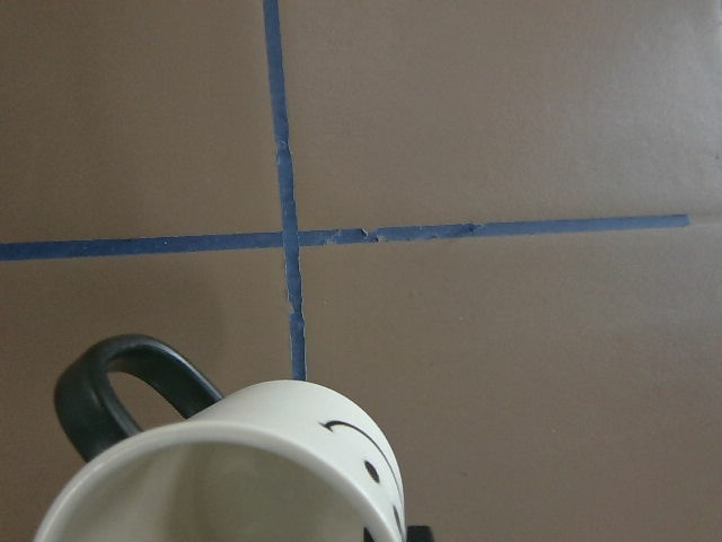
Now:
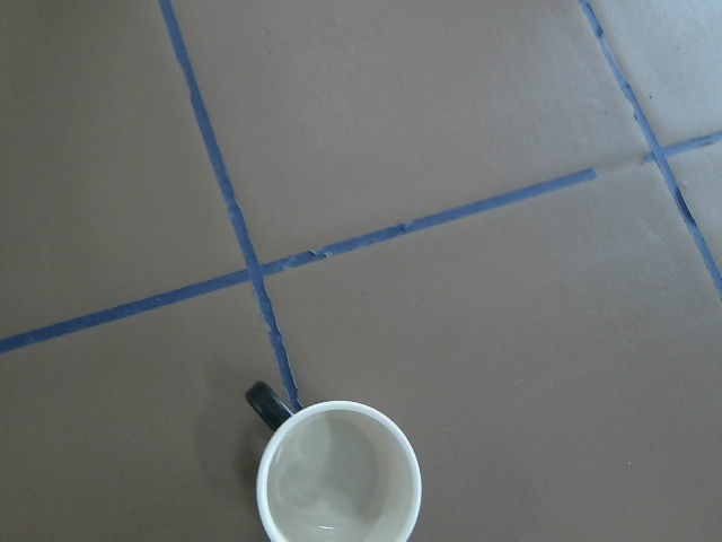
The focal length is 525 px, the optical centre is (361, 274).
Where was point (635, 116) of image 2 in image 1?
out of view
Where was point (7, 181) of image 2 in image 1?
out of view
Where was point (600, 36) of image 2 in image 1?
out of view
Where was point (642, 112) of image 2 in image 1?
out of view
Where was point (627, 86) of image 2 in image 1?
out of view
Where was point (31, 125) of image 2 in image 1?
out of view
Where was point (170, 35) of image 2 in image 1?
out of view
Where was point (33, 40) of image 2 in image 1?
out of view
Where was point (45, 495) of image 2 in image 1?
out of view
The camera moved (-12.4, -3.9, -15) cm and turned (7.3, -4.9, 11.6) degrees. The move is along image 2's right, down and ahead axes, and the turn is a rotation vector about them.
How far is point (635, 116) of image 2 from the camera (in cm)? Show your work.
Same point in image 1: out of view, so can't triangulate
Depth by eye ≈ 52.4 cm
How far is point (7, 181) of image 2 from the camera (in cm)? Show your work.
Same point in image 1: out of view, so can't triangulate
Depth by eye ≈ 42.3 cm
